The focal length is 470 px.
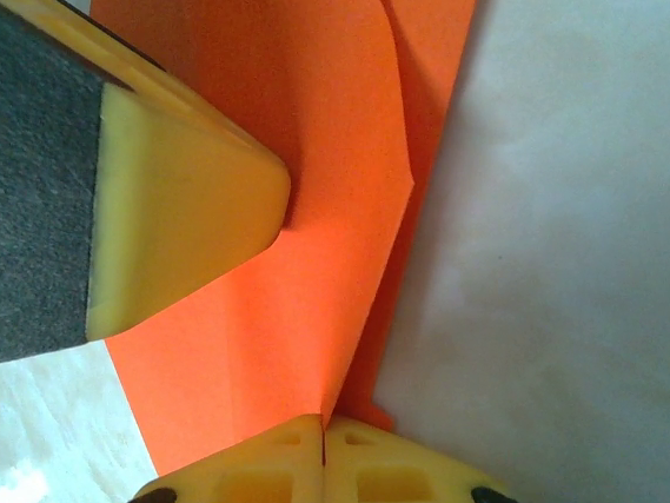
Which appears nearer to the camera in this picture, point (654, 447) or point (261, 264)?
point (654, 447)

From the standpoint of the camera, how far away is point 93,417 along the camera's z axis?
0.497 ft

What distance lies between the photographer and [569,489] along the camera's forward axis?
2.69 inches

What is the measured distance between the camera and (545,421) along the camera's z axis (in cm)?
6.9

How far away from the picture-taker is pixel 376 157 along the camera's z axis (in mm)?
76

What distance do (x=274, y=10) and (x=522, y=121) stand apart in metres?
0.05

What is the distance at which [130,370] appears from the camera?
13.2 cm

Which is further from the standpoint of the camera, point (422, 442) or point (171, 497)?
point (422, 442)

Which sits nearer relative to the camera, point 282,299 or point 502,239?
point 502,239

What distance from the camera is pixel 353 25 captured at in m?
0.07

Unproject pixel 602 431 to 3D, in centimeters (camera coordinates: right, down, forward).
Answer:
(3.7, 2.5, 6.5)

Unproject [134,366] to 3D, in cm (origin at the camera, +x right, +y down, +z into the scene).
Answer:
(-5.8, 3.3, 13.1)

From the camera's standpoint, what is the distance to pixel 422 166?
0.238 ft

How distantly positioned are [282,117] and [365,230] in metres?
0.03

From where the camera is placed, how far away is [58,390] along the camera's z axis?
0.537 feet

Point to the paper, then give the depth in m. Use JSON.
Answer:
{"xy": [296, 306], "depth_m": 0.091}

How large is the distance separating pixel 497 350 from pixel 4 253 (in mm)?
69

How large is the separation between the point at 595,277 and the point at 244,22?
7.3 cm
